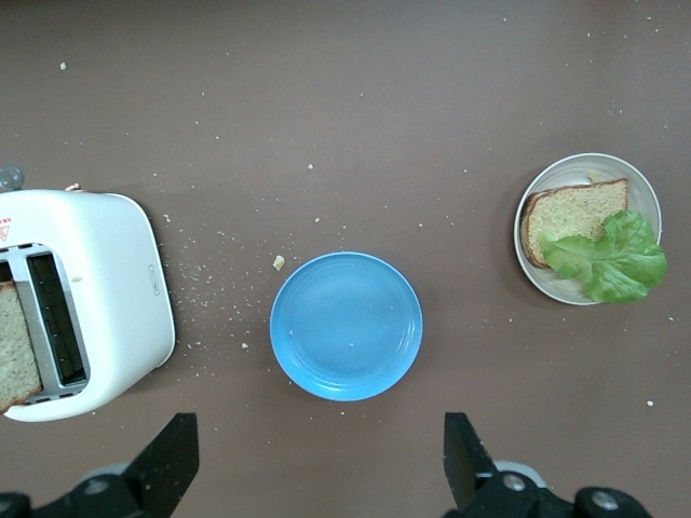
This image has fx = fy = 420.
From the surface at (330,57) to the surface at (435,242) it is 27.3 cm.
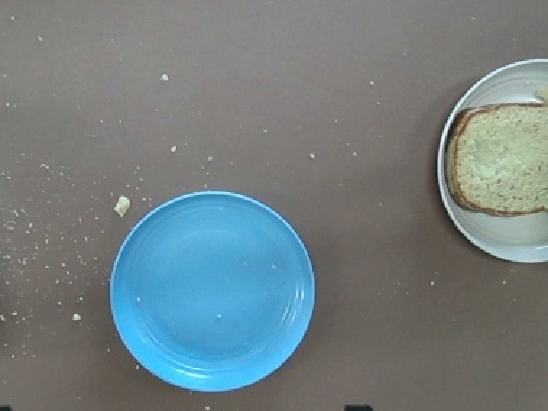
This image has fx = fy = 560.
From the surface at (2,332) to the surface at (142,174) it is 21.3 cm.
